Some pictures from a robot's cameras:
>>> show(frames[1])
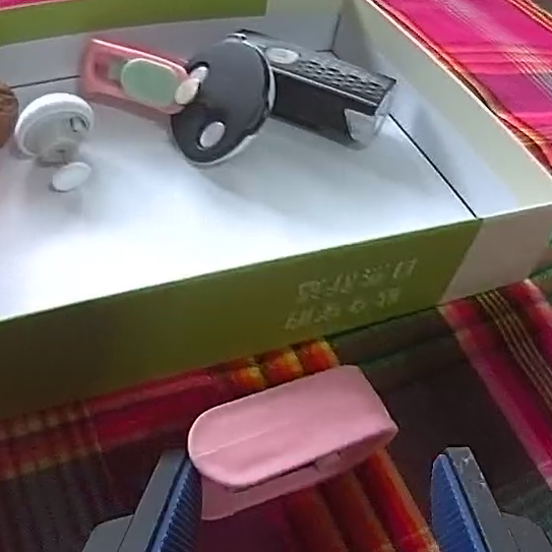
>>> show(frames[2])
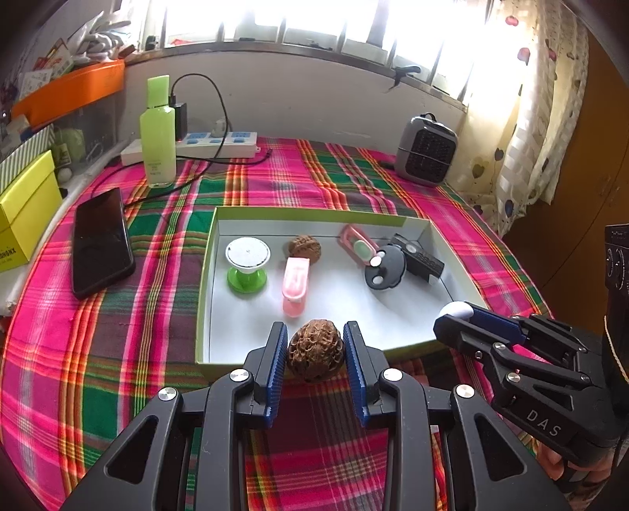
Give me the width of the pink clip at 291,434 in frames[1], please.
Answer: Approx. 2.2 cm.
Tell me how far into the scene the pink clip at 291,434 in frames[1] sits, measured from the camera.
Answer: Approx. 12.0 cm.
